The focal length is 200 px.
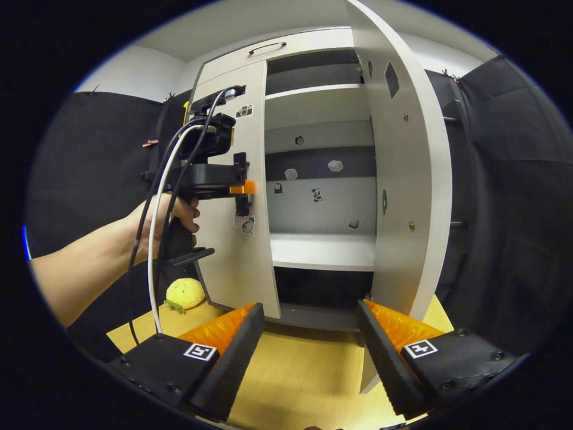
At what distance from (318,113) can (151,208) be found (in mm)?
542

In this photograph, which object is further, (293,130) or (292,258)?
(293,130)

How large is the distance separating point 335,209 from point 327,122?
1.160ft

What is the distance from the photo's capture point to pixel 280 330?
535 millimetres

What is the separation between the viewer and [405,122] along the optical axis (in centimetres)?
11.7

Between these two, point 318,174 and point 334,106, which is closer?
point 334,106

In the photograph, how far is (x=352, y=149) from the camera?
1.890ft

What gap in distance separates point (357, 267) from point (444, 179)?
332 mm

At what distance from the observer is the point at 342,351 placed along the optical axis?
1.318ft

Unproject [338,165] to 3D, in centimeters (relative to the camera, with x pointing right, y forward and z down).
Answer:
(17.2, 60.5, -18.9)

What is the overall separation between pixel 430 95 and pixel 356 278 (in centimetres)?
70.2

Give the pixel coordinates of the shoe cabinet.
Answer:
[313, 54]

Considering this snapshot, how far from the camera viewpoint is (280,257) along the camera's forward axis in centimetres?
45.4

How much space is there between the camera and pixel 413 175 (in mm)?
122

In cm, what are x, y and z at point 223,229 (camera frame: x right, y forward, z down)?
(-15.0, 43.4, 3.8)

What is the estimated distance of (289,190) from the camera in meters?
0.685

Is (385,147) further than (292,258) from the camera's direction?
No

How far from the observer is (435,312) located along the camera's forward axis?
18.36 inches
